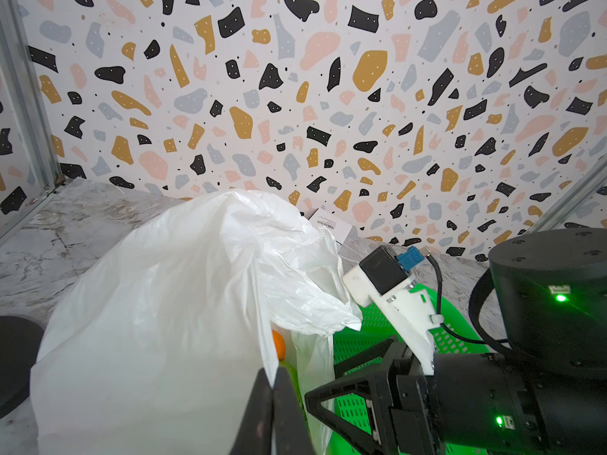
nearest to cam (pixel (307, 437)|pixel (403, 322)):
pixel (307, 437)
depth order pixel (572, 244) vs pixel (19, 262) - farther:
pixel (19, 262)
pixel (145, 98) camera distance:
45.3 cm
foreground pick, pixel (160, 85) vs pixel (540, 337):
pixel (540, 337)
